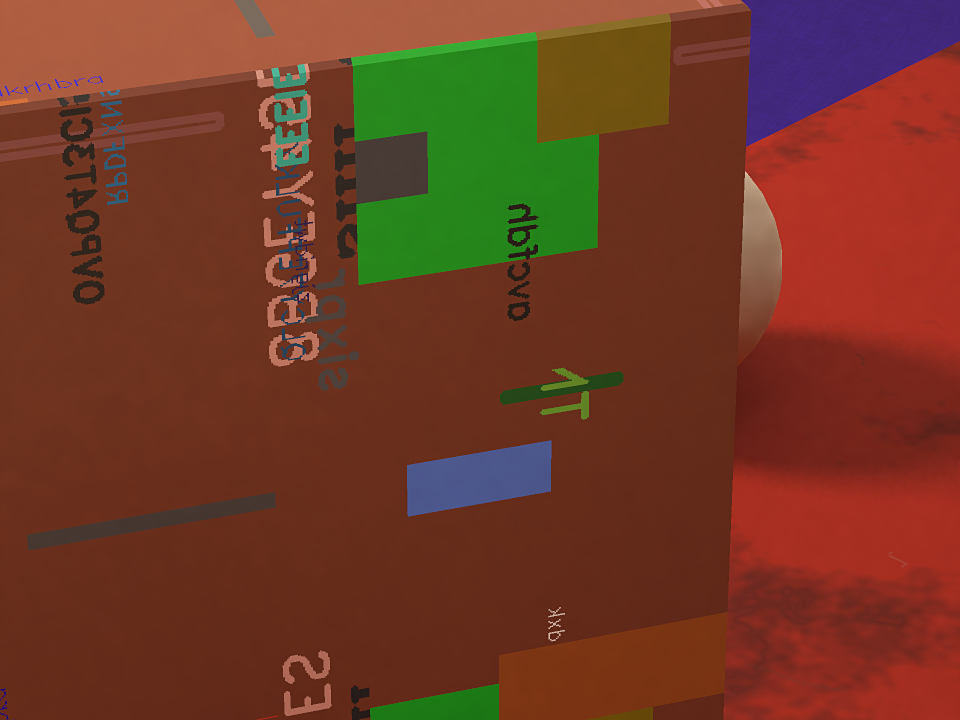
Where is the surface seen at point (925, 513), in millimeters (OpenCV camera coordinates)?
(91, 31, 675)

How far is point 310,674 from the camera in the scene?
0.456 meters

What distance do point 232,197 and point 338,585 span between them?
6.3cm

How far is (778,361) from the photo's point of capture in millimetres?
728

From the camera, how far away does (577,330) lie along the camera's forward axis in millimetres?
442

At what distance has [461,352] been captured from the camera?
43.8cm

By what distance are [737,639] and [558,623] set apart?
17.7 centimetres

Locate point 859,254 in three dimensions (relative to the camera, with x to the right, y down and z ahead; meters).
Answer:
(0.088, -0.024, 0.770)

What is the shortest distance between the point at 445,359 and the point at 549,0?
49mm

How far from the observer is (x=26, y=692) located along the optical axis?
0.443 m

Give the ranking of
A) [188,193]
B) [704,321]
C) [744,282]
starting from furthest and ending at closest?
[744,282] → [704,321] → [188,193]

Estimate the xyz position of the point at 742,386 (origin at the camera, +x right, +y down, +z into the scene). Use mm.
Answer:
(57, 6, 719)

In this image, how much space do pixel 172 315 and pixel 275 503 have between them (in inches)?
1.31

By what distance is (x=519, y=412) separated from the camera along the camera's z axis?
445 mm

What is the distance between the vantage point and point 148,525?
0.436 m

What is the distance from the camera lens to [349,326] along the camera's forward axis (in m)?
0.431

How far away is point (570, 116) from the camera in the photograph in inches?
16.75

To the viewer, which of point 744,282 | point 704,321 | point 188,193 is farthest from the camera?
point 744,282

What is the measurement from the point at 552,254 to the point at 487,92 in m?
0.026

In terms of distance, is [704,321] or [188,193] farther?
[704,321]

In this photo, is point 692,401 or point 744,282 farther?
point 744,282

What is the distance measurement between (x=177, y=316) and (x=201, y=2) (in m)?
0.041
